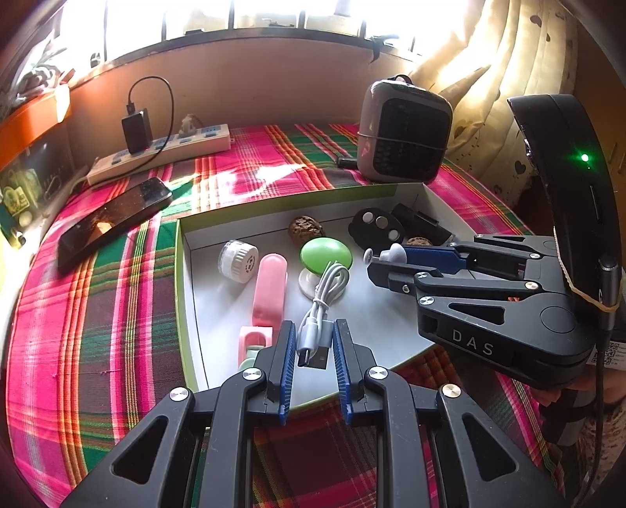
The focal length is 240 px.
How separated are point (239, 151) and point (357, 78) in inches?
12.97

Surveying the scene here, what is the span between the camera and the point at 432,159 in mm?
255

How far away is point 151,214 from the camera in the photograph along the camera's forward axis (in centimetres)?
21.2

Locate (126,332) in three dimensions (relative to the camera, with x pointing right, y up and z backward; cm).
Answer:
(-13.4, -4.8, -13.1)

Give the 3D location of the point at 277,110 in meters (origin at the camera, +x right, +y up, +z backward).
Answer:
(-0.075, 0.326, -0.428)

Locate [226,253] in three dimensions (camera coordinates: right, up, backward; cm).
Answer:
(-5.6, 0.8, -15.1)

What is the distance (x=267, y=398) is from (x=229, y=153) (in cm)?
34.2

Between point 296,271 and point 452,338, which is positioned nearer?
point 452,338

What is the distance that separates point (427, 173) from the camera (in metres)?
0.270

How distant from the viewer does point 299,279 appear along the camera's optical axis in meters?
0.174

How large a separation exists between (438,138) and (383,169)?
3.28 inches

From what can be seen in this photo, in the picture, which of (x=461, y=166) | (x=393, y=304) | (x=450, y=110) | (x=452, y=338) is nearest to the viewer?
(x=452, y=338)

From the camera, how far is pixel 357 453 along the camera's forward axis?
102 millimetres

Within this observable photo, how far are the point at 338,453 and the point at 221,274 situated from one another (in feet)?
0.472

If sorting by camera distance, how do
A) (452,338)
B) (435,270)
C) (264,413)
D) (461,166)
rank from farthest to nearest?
(461,166)
(435,270)
(452,338)
(264,413)

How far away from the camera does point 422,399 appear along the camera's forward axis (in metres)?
0.065

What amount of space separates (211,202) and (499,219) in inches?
15.48

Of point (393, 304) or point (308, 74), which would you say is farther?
point (308, 74)

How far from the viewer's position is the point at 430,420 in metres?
0.060

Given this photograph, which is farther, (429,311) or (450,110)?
(450,110)

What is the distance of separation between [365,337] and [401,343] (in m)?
0.026

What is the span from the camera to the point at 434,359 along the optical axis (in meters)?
0.143

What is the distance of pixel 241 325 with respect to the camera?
147 mm
